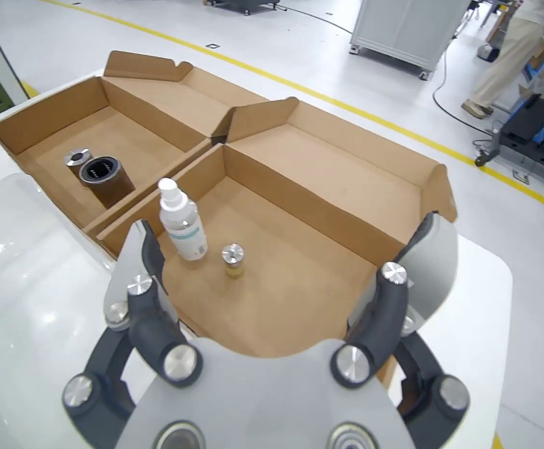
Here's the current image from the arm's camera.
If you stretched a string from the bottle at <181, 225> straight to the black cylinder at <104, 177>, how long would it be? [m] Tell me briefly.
From the bottle at <181, 225> to the black cylinder at <104, 177> it is 0.149 m.
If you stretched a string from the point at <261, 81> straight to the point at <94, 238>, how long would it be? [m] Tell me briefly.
From the point at <261, 81> to the point at <94, 238> it is 1.865 m.
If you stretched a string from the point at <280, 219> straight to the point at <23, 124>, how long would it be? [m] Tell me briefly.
From the point at <280, 219> to the point at <23, 124> it is 0.485 m.
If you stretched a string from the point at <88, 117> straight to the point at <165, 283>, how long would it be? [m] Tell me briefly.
From the point at <88, 117> to the point at <165, 283> it is 0.414 m.
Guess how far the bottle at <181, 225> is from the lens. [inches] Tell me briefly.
The z-distance from the camera to the bottle at <181, 225> is 9.6 in.
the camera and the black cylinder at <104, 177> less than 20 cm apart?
no
